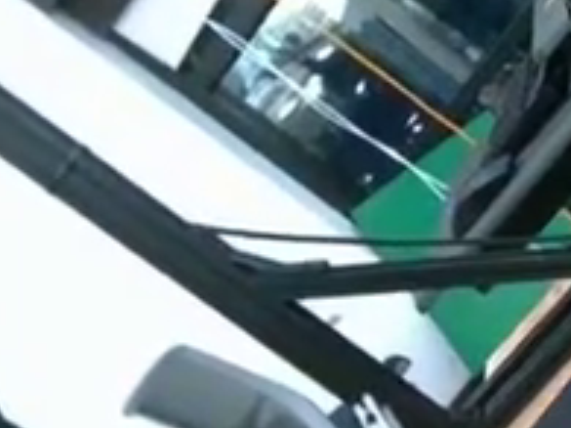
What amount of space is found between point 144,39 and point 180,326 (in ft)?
4.034

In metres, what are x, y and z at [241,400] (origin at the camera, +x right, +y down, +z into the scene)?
(-0.110, 0.534, 2.863)

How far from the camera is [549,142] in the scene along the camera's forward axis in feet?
3.472

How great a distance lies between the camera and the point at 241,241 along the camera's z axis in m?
0.805

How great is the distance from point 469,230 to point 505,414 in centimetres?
38.4

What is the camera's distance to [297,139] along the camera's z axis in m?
3.836

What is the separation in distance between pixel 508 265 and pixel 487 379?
0.508 feet

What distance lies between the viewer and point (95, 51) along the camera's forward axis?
3835 millimetres

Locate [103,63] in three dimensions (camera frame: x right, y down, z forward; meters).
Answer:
(-0.629, -0.555, 3.805)

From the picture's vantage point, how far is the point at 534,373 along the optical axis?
2.520ft

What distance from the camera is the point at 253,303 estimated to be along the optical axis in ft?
2.560

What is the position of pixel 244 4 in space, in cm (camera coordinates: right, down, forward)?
(-13.0, -77.3, 368.4)

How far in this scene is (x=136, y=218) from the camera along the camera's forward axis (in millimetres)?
777

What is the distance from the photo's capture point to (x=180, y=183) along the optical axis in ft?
11.749

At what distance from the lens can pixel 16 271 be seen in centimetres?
298.4
